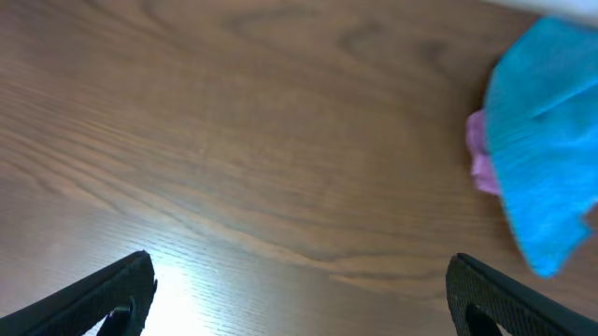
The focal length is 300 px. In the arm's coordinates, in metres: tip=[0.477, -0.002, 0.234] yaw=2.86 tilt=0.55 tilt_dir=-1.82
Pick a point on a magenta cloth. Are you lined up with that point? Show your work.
Magenta cloth: at (482, 168)
Going straight down, the gripper lands at: (300, 225)
Gap right in the image ≈ 0.188 m
Gap up in the image ≈ 0.062 m
Image right, in the arm's axes = (cos(yaw), sin(yaw)) = (cos(2.86), sin(2.86)) = (-0.961, 0.278)
Image up, in the arm's axes = (-sin(yaw), cos(yaw)) = (-0.278, -0.961)
Move = gap right × image right + gap up × image up = 0.188 × (-0.961, 0.278) + 0.062 × (-0.278, -0.961) = (-0.198, -0.007) m
New position = tip + move = (0.477, -0.002) + (-0.198, -0.007) = (0.279, -0.009) m
Distance to move = √((-0.198)² + (-0.007)²) = 0.198 m
Lined up (within 0.02 m)? 0.198 ≥ 0.02, so no
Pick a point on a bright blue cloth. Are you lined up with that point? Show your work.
Bright blue cloth: at (543, 90)
Going straight down, the gripper lands at: (300, 225)
Gap right in the image ≈ 0.233 m
Gap up in the image ≈ 0.135 m
Image right, in the arm's axes = (cos(yaw), sin(yaw)) = (cos(2.86), sin(2.86)) = (-0.961, 0.278)
Image up, in the arm's axes = (-sin(yaw), cos(yaw)) = (-0.278, -0.961)
Move = gap right × image right + gap up × image up = 0.233 × (-0.961, 0.278) + 0.135 × (-0.278, -0.961) = (-0.261, -0.065) m
New position = tip + move = (0.477, -0.002) + (-0.261, -0.065) = (0.216, -0.067) m
Distance to move = √((-0.261)² + (-0.065)²) = 0.269 m
Lined up (within 0.02 m)? 0.269 ≥ 0.02, so no
